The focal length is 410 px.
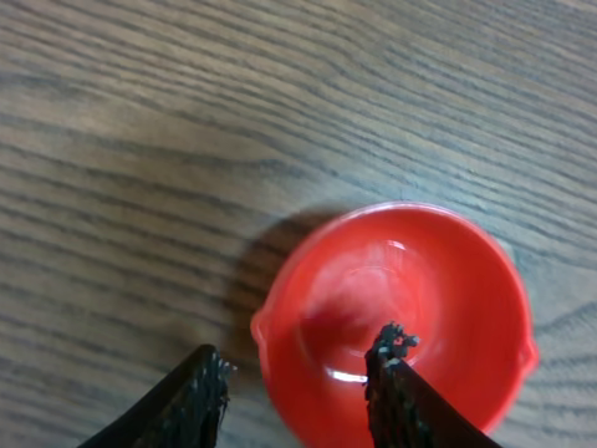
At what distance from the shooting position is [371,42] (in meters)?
0.135

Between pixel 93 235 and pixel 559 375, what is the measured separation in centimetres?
15.4

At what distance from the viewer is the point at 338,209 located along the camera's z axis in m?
0.129

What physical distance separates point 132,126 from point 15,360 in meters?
0.078

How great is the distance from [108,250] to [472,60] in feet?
0.441

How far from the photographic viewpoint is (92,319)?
0.394 feet

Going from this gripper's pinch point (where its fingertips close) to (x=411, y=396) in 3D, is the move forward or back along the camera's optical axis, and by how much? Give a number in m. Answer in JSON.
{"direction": "back", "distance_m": 0.026}

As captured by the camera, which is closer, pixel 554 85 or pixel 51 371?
pixel 51 371

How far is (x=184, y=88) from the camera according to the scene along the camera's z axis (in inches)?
5.08

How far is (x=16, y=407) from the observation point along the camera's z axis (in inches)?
4.58

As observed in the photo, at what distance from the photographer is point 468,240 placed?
10.2 cm

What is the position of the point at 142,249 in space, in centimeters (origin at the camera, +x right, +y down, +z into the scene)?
(-4.7, 0.8, 12.3)

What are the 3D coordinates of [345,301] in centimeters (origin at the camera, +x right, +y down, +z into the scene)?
(1.3, 2.2, 11.6)

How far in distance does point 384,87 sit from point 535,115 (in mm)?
53

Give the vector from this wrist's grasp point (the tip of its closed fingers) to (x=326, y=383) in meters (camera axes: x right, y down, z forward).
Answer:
(0.008, 0.010, 0.016)

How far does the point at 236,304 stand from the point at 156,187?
0.144 ft

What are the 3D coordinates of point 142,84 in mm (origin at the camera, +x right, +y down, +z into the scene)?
(-50, -44, 128)

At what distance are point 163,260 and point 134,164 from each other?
31 mm

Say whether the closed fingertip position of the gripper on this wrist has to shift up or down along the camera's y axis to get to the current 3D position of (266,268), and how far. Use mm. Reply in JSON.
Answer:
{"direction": "up", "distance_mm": 20}

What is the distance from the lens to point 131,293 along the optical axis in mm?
121

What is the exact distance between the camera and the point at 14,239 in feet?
0.396

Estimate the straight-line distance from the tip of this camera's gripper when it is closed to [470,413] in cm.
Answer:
4.4

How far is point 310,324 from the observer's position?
0.374 ft
